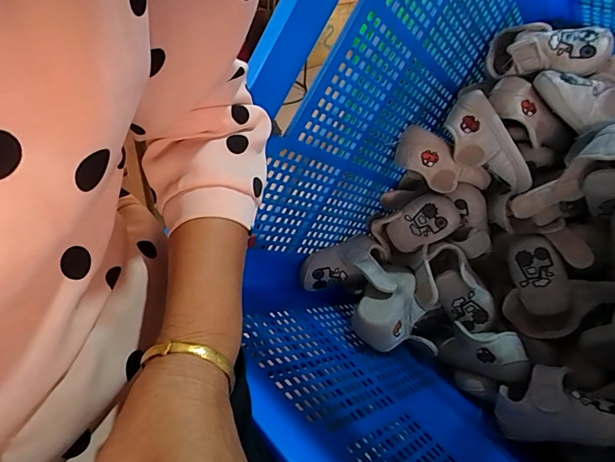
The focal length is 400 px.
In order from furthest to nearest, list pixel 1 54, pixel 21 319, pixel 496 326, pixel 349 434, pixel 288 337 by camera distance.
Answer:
pixel 496 326 → pixel 288 337 → pixel 349 434 → pixel 21 319 → pixel 1 54

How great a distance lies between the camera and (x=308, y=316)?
1.869 ft

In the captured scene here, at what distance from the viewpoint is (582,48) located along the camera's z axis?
1.731 ft

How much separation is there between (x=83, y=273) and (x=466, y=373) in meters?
0.548

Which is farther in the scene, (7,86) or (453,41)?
(453,41)

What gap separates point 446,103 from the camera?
622 mm

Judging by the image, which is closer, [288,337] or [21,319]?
[21,319]

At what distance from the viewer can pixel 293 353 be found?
0.469 metres

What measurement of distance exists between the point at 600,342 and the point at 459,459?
0.834 feet

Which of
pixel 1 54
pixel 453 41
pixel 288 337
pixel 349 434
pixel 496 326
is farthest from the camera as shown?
pixel 496 326

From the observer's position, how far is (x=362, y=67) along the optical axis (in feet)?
1.499

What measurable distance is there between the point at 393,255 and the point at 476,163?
0.189 m

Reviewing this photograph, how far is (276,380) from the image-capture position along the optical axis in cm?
40.4

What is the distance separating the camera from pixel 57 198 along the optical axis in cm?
14.7

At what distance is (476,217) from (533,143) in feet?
0.401

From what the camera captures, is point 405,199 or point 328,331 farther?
point 405,199

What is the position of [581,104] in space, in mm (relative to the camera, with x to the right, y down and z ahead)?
(352, -163, 526)

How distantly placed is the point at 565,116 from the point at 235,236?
0.490 m

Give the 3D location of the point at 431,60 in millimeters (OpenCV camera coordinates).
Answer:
(169, -233, 544)

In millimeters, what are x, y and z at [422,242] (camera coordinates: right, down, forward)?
(173, 17, 616)

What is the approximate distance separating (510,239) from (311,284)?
0.980 feet

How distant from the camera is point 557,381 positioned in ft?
1.657

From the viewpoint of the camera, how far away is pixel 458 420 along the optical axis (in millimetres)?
521
